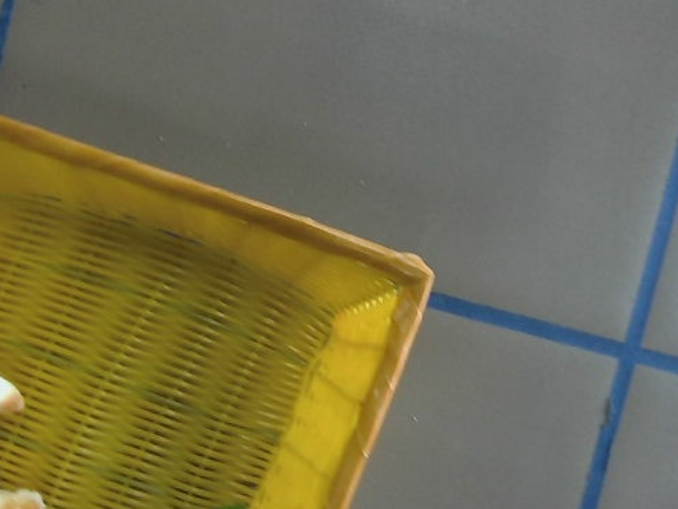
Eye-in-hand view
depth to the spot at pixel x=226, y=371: 362 millimetres
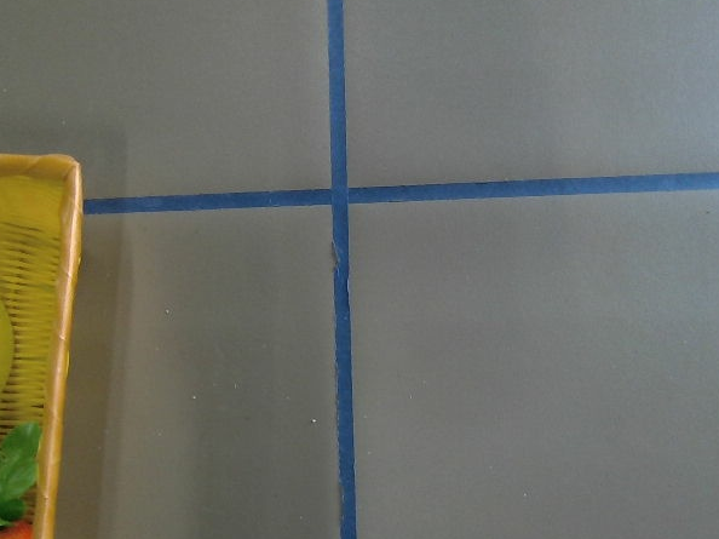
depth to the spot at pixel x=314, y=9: 361 millimetres
